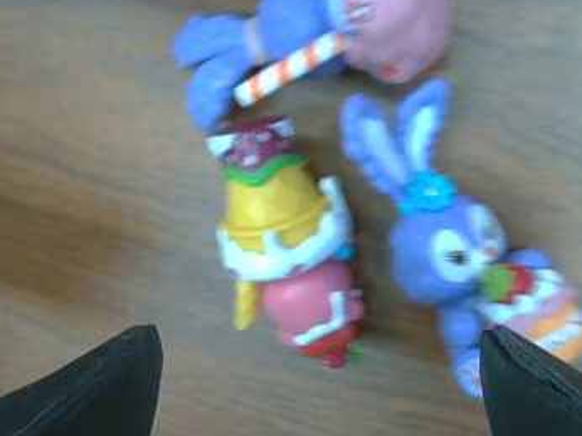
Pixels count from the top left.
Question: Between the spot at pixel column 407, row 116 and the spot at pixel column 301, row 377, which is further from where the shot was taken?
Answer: The spot at pixel column 301, row 377

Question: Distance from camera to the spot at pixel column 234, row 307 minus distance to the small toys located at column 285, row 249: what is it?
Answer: About 4.7 cm

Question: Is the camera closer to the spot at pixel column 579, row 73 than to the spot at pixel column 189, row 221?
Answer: Yep

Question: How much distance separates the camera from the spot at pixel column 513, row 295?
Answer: About 17.5 cm

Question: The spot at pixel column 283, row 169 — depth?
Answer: About 19.2 cm

